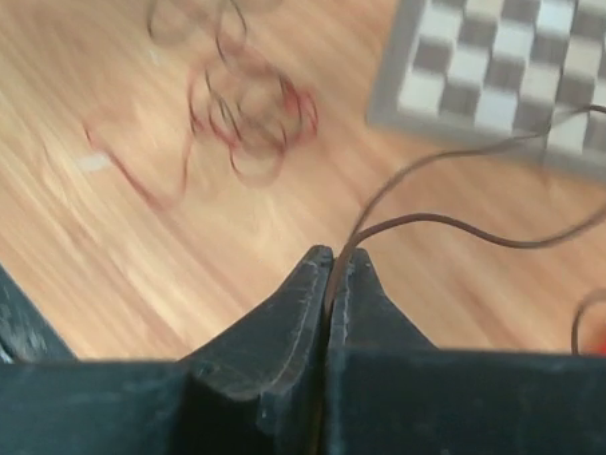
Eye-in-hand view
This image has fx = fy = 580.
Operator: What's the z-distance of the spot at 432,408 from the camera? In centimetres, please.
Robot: Somewhere near 3.2 centimetres.
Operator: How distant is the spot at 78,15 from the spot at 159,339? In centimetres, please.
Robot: Roughly 30.3 centimetres.
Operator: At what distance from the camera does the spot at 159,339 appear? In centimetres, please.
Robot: Its depth is about 47.2 centimetres.
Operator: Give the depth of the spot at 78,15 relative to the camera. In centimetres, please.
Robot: The depth is 53.2 centimetres.
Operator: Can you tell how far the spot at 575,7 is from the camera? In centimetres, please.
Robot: 44.9 centimetres from the camera.
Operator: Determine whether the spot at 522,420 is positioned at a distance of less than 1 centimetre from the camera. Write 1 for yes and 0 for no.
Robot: 0
